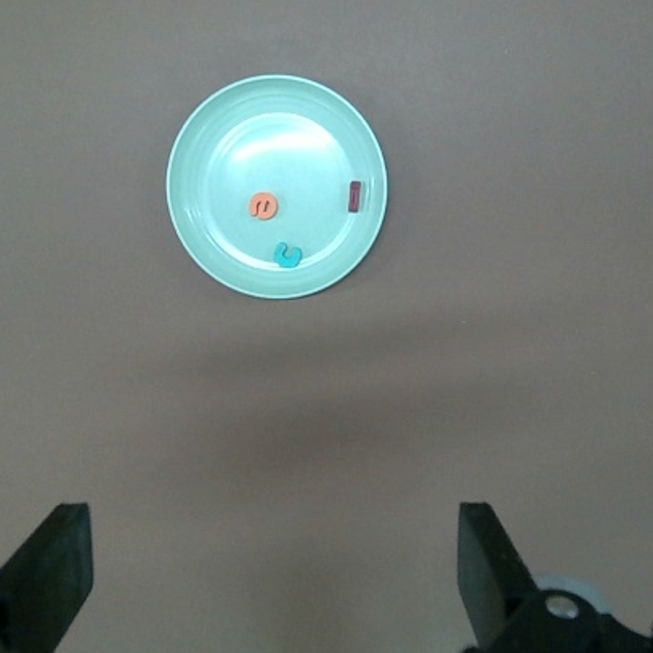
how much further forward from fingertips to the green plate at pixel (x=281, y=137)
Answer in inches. about 16.4 in
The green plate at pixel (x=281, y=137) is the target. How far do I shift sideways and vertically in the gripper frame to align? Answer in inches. left 0.9 in and up 6.2 in
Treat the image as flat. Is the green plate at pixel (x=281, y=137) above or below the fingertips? above
